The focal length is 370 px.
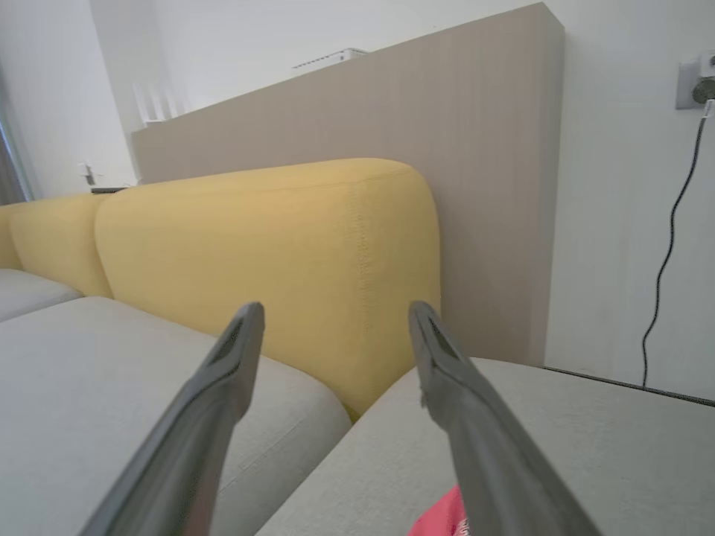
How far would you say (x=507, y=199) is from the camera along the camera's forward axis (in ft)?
2.440

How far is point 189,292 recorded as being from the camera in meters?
0.911

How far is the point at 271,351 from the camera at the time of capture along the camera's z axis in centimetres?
76.1

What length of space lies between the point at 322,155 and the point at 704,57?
774 mm

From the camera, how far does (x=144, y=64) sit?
58.39 inches

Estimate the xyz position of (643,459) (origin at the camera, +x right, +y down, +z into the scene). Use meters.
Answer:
(0.288, 0.193, 0.365)

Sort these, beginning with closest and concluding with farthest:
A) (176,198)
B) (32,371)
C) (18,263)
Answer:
(32,371)
(176,198)
(18,263)

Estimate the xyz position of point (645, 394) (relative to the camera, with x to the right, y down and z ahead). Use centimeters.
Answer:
(37.3, 16.4, 47.7)

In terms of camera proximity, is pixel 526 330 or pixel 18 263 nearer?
pixel 526 330

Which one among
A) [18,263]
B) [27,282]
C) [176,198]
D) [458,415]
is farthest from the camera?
[18,263]

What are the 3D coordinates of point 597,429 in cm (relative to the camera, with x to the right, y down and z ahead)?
(27.1, 18.2, 41.2)

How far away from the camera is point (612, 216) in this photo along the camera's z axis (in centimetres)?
85.6

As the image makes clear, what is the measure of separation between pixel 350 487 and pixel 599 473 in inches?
9.61

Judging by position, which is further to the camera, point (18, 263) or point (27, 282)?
point (18, 263)

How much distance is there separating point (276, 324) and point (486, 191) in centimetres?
50.5

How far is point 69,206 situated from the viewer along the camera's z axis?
132.3 cm

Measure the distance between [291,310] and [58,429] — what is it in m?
0.409

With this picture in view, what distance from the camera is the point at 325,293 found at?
0.647 m

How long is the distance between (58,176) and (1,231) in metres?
0.430

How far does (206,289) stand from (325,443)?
0.494 meters

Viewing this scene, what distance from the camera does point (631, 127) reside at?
79.5cm

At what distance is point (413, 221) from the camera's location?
2.275ft
